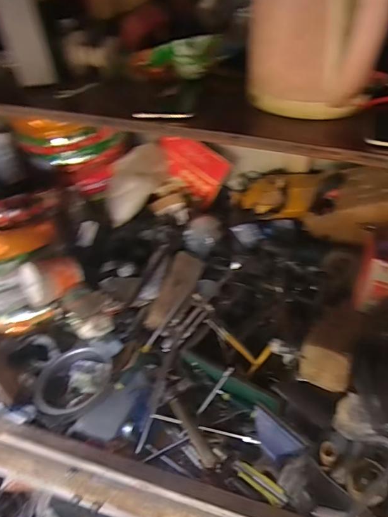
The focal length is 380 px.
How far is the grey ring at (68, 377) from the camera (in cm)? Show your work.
Edges: (34, 383), (111, 383)
True span ≈ 20.0 cm
Span in the image = 111 - 34 = 77 px
Distance = focal length × true span / span in the image = 380 × 20.0 / 77 = 98.7 cm
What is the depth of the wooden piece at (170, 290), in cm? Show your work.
Edges: (192, 254), (155, 330)
True span ≈ 25.6 cm
Span in the image = √((192 - 155)² + (330 - 254)²) = 85 px
Distance = focal length × true span / span in the image = 380 × 25.6 / 85 = 114.4 cm
